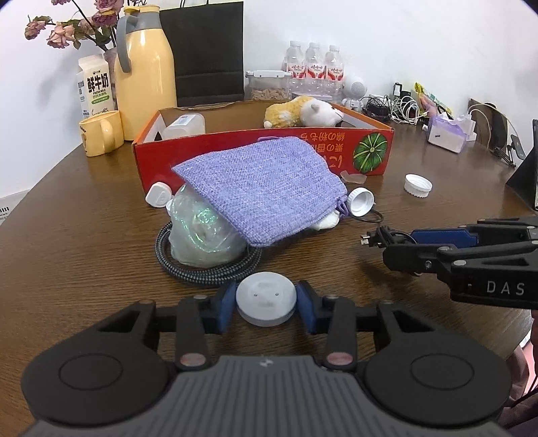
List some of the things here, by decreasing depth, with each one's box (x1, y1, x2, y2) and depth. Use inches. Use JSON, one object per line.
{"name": "clear water bottle", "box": [303, 42, 325, 95], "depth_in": 25.9}
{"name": "clear water bottle", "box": [324, 45, 344, 102], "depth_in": 25.2}
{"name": "clear water bottle", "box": [284, 40, 306, 93], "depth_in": 24.9}
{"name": "black paper bag", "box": [160, 2, 244, 107], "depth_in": 19.4}
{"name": "milk carton", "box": [77, 54, 116, 118], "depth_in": 16.3}
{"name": "yellow thermos jug", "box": [114, 5, 177, 141], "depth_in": 15.4}
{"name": "yellow mug", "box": [79, 111, 124, 157], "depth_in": 15.4}
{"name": "yellow white plush toy", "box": [264, 96, 343, 128], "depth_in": 14.6}
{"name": "red cardboard box", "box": [133, 101, 394, 193], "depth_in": 11.6}
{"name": "white plastic bottle cap", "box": [404, 174, 432, 198], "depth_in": 11.2}
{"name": "white plastic bottle cap", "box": [145, 182, 172, 208], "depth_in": 9.8}
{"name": "white plastic bottle cap", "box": [346, 188, 374, 217], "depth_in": 9.6}
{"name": "purple cloth pouch", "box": [173, 137, 347, 247], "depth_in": 7.5}
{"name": "black braided cable", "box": [155, 222, 262, 287], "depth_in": 7.1}
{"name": "white plastic bottle cap", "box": [236, 272, 297, 327], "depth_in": 6.1}

